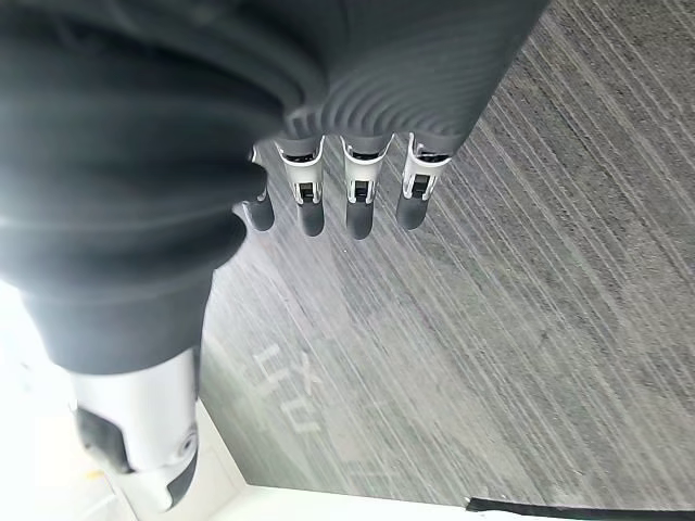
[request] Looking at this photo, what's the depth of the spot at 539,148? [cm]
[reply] 55.2
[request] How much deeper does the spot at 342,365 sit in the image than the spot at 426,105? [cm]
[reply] 109.4
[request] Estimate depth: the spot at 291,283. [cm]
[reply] 122.9
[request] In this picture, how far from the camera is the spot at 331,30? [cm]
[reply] 5.6
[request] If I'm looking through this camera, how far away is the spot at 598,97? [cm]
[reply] 48.1
